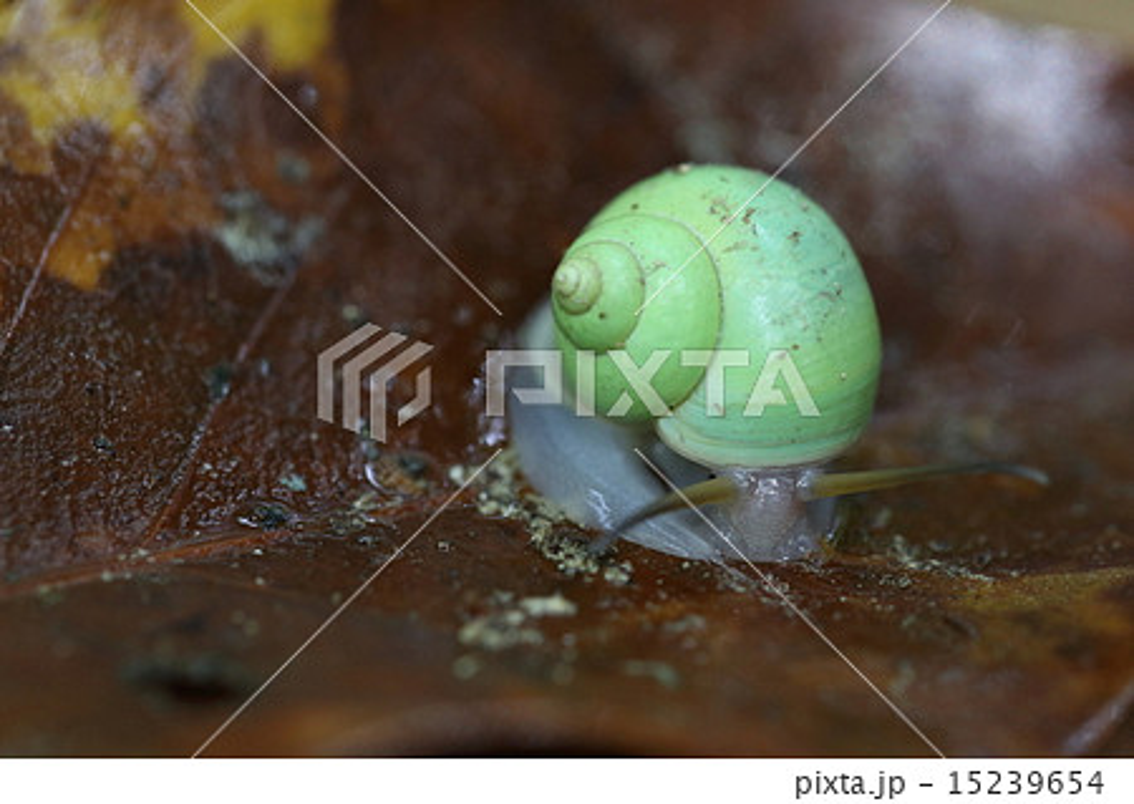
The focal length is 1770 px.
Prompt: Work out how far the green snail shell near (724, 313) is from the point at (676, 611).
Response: ~1.8 centimeters

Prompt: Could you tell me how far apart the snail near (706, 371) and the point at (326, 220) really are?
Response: ~2.5 centimeters

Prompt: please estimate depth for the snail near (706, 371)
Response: ~9.2 centimeters

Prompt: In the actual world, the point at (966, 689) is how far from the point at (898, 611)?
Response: ~0.7 centimeters

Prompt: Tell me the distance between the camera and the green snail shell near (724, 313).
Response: ~9.1 centimeters

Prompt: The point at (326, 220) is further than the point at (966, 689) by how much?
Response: ~2.5 centimeters

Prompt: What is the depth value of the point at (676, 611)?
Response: ~8.1 centimeters

